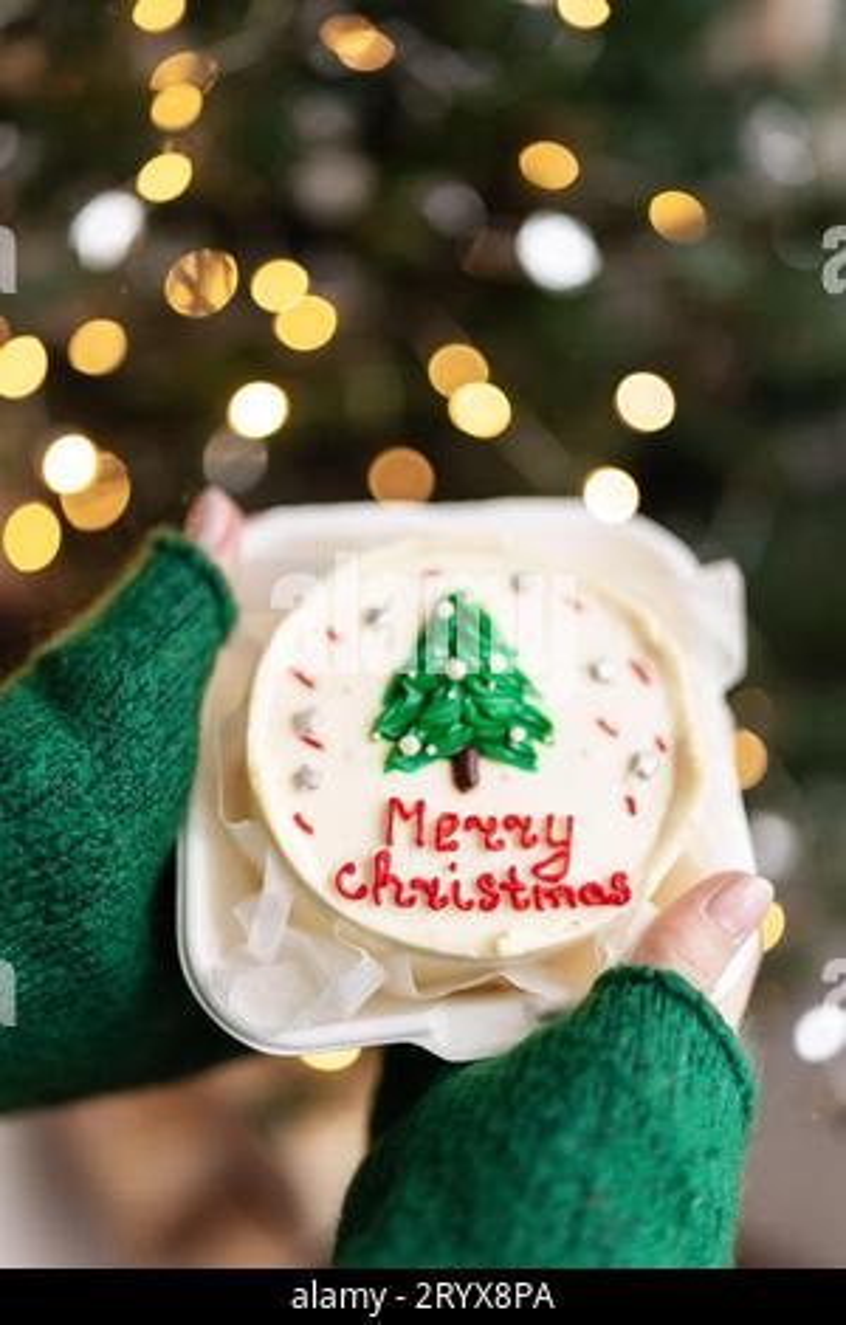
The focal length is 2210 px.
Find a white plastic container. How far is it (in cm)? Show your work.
Location: (579, 551)
Endpoints: (190, 985), (675, 539)
Apparent size = sqrt((675 - 190)**2 + (985 - 539)**2) = 659 px
Real size ~ 17.1 cm
Distance from the camera = focal length * real size / apparent size = 2210 * 17.1 / 659 = 57.3 cm
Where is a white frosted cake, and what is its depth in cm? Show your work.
Location: (475, 748)
Endpoints: (255, 680), (689, 821)
Apparent size = sqrt((689 - 255)**2 + (821 - 680)**2) = 456 px
Real size ~ 10.9 cm
Distance from the camera = focal length * real size / apparent size = 2210 * 10.9 / 456 = 52.8 cm
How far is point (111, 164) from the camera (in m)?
0.69
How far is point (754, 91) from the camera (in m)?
0.71
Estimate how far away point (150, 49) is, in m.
0.68
